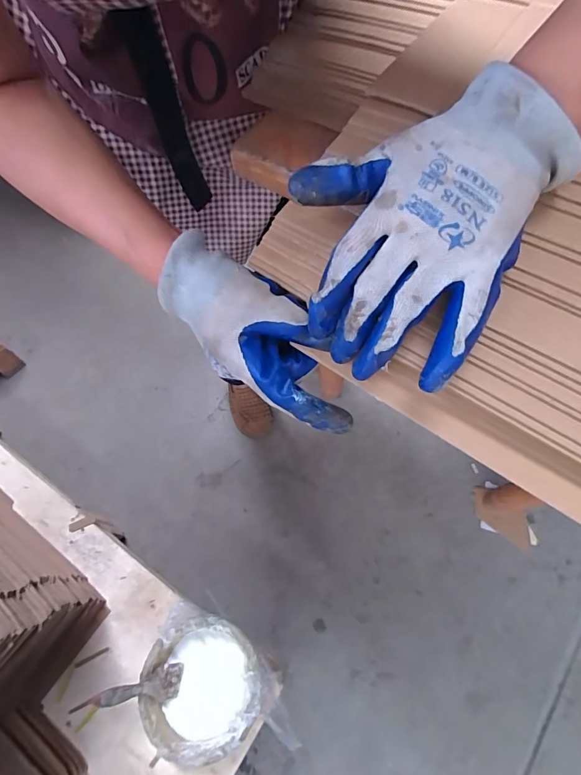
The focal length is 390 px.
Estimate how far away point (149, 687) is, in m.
0.61
